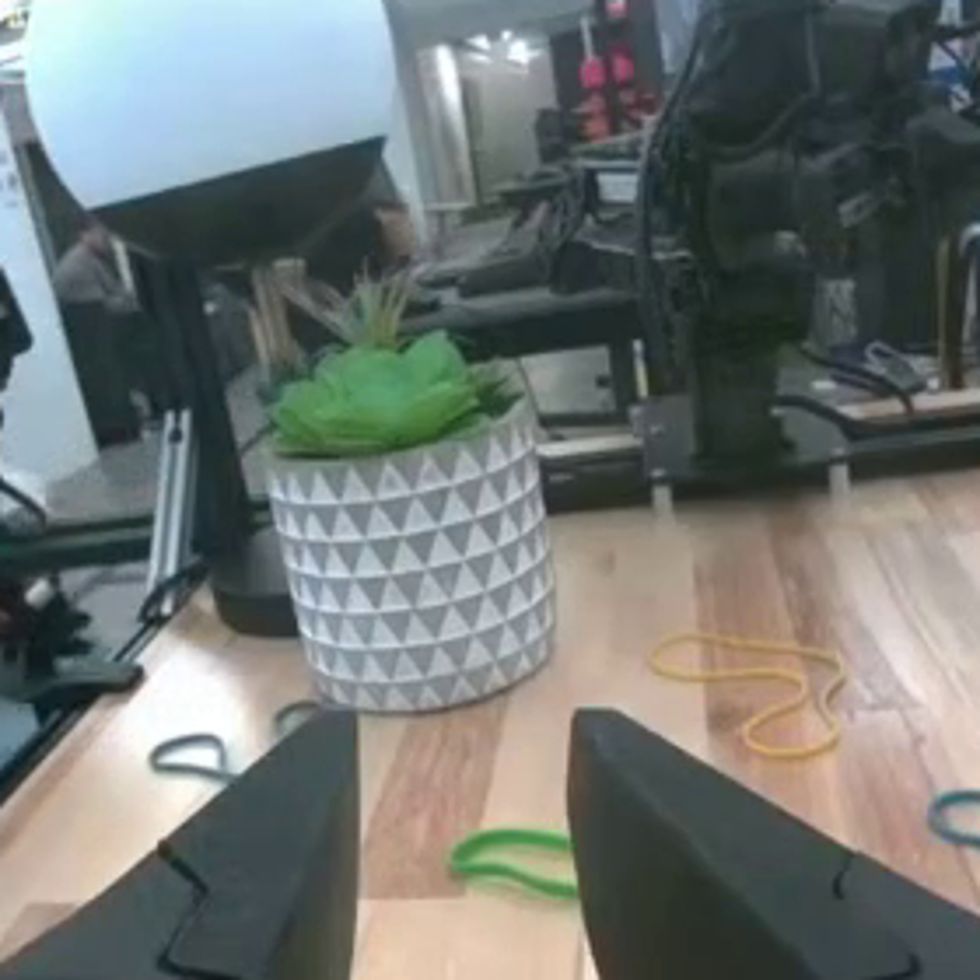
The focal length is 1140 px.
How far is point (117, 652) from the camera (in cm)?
68.7
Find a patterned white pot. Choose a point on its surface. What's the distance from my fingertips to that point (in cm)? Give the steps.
Where the fingertips would meet: pixel (468, 750), depth ≈ 10.9 cm
Patterned white pot: pixel (411, 530), depth ≈ 50.6 cm
Ahead = object depth - fingertip depth = 50.6 - 10.9 = 39.7 cm
Right of the fingertips ≈ 1.3 cm
Down from the fingertips ≈ -3.0 cm
Total distance = √(ahead² + right² + down²) = √(39.7² + 1.3² + (-3.0)²) = 39.8 cm
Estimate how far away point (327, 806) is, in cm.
8.2
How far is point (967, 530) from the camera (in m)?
0.608
